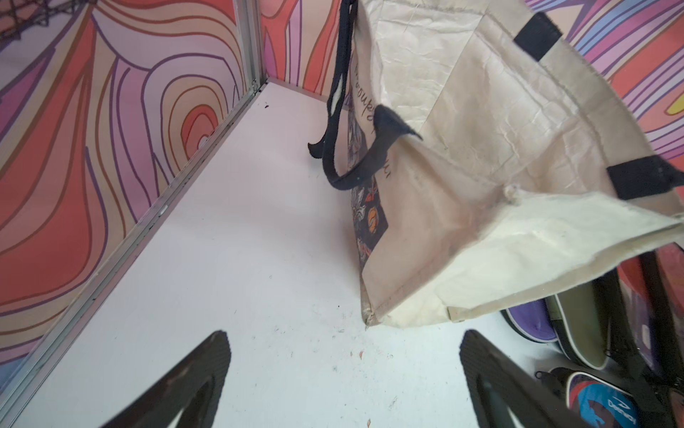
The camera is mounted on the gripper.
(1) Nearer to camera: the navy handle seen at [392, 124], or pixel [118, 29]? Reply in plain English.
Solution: In the depth comparison of the navy handle seen at [392, 124] and pixel [118, 29], the closer one is the navy handle seen at [392, 124].
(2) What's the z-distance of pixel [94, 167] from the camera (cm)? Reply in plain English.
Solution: Pixel [94, 167] appears at a camera distance of 27.6 cm.
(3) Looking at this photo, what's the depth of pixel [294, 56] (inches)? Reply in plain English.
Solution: From the lens, pixel [294, 56] is about 19.5 in away.
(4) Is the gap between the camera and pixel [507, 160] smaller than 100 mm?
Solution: No
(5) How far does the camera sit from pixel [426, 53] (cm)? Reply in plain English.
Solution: From the viewpoint of this photo, pixel [426, 53] is 34.2 cm away.
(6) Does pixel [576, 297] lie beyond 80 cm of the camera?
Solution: No
